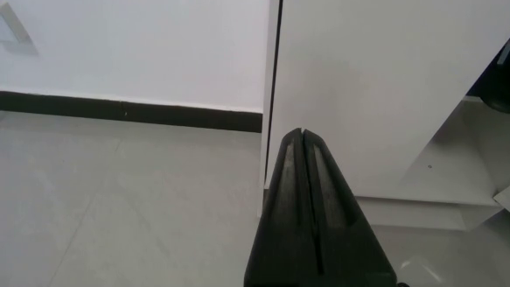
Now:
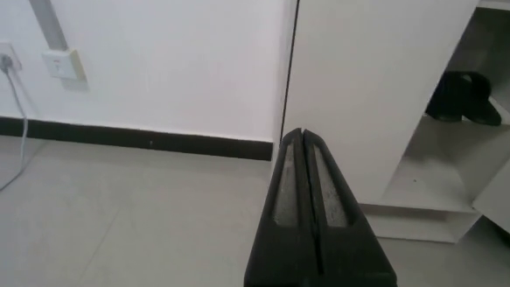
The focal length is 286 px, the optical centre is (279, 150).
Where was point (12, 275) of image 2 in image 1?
out of view
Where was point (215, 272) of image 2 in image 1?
[199, 270]
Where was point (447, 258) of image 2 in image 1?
[458, 249]
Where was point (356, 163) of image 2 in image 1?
[364, 157]
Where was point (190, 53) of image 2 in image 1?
[155, 6]
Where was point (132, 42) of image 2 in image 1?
out of view
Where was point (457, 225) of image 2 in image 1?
[473, 215]
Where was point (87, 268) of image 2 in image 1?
[56, 267]
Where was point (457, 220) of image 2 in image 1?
[475, 211]
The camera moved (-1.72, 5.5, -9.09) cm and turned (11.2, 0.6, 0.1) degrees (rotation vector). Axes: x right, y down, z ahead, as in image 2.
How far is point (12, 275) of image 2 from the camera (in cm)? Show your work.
Same point in image 1: out of view, so can't triangulate
Depth ≈ 43.3 cm
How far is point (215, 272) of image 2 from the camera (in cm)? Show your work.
Same point in image 1: (199, 270)
Lens distortion: small
With the camera's turn undone = (199, 270) rotated by (-11.2, -0.6, -0.1) degrees = (187, 343)
Parallax in y = 343 − 272 = 71 px
Pixels from centre = 343 − 150 = 193 px
Depth = (focal length × move down − pixels from centre × move ahead) / parallax = (286 × 5.5 − 193 × (-9.09)) / 71 = (1573 − (-1754.37)) / 71 = 3327.37 / 71 = 46.9 cm
